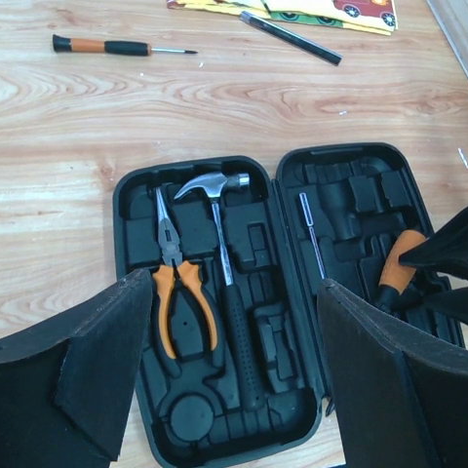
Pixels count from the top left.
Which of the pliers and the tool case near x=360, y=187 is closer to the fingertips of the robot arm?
pliers
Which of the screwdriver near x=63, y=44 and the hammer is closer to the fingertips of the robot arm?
hammer
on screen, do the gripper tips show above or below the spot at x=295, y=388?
above
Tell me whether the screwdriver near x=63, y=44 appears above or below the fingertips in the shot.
above
